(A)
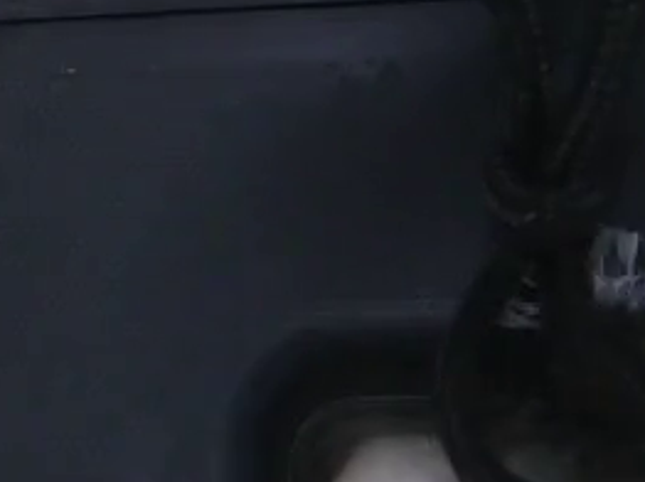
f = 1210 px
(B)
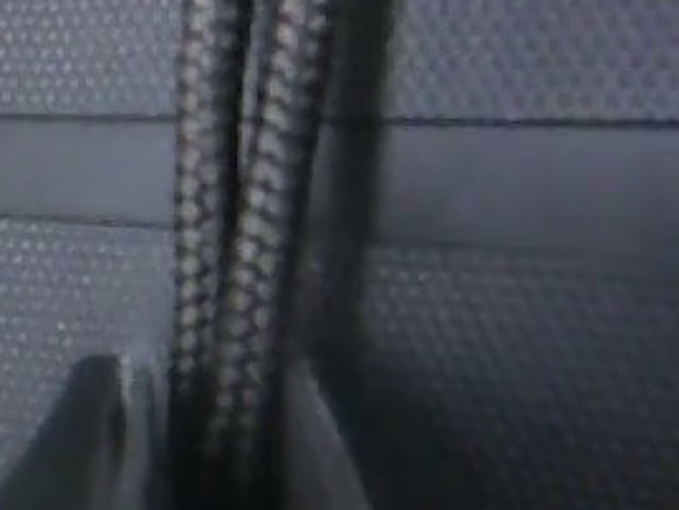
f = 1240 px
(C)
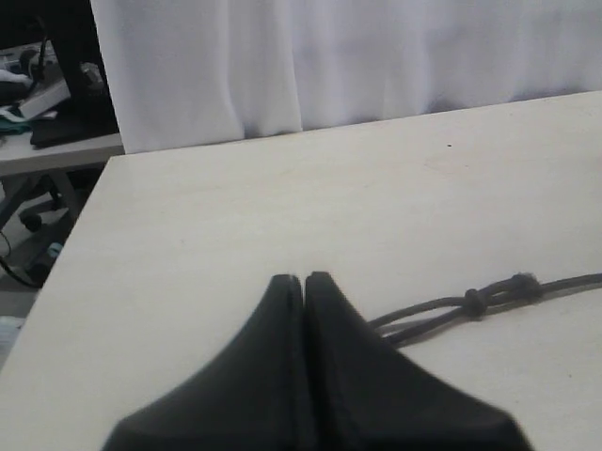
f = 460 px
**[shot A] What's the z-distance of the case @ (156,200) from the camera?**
Depth: 219mm.

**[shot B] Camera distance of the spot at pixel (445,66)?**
117mm from the camera.

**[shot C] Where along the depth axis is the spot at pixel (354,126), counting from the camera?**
Roughly 678mm.

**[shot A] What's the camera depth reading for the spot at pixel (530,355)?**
Depth: 199mm.

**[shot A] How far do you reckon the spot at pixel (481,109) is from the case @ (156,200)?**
Best guess: 60mm.

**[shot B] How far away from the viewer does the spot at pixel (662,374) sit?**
Around 111mm.

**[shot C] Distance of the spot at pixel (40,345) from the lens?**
The spot at pixel (40,345) sits about 382mm away.

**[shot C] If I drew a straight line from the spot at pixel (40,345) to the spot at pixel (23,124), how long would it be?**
The distance is about 527mm.

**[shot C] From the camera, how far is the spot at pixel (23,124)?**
I'd say 777mm.

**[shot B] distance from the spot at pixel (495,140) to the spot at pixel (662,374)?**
25mm or so.

